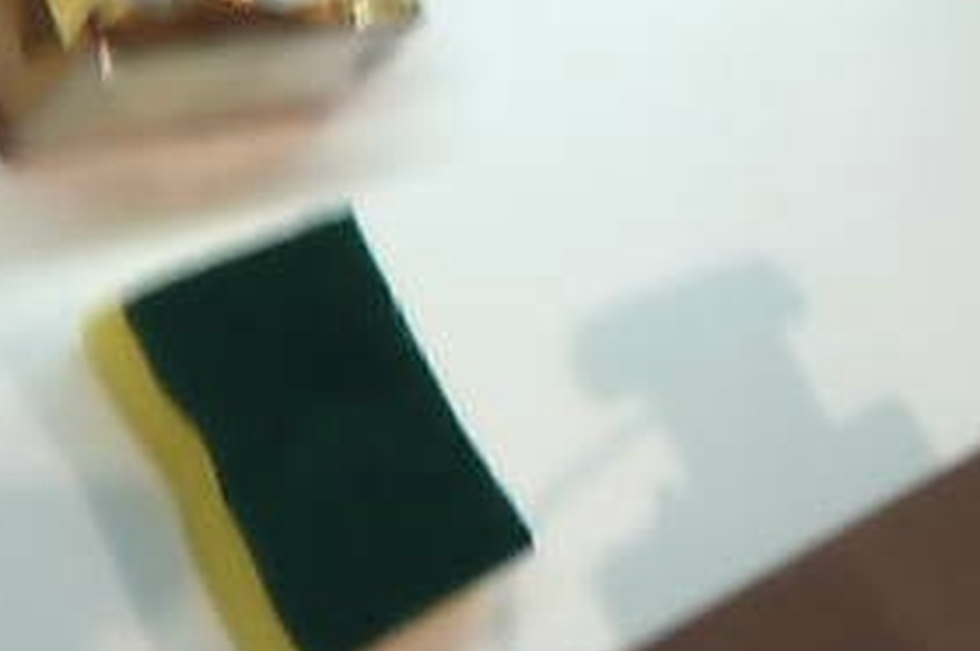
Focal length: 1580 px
<question>For a grab at the centre of this view, which way would the grab be too far relative to the sponge, right or left?</question>
<answer>right</answer>
<question>Which way should the sponge slide to reach the farther side edge of the photo, left or right?</question>
<answer>right</answer>
